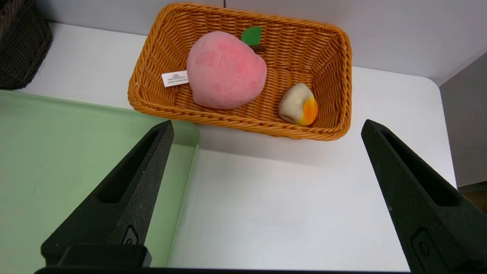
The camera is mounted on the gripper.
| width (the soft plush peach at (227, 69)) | 11.9cm |
